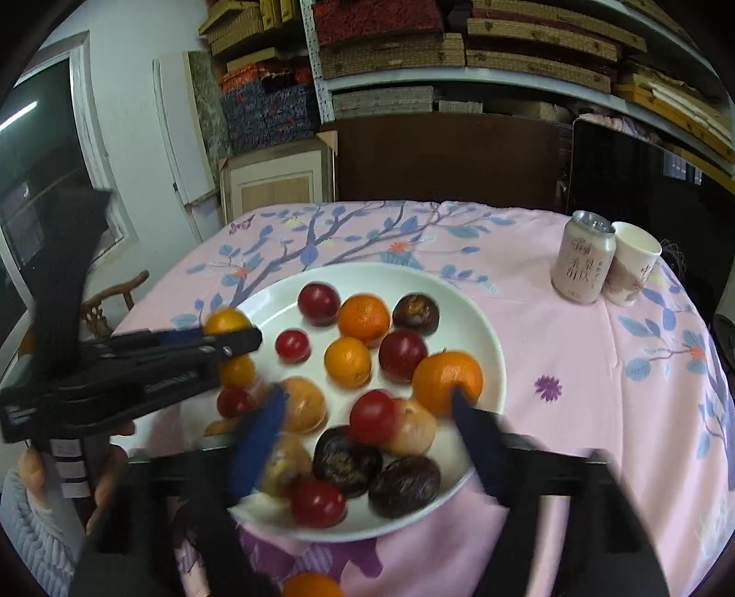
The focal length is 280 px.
### Is pixel (x=540, y=273) in excess of 10 cm from the lens?
(a) Yes
(b) No
a

### Is pixel (x=296, y=418) in excess of 30 cm from the lens?
(a) Yes
(b) No
b

### Is pixel (x=398, y=546) in excess of 20 cm from the lens?
(a) No
(b) Yes
a

### Is pixel (x=240, y=169) in excess of 60 cm from the lens?
(a) Yes
(b) No
a

### Is pixel (x=568, y=322) in excess of 20 cm from the lens?
(a) No
(b) Yes
b

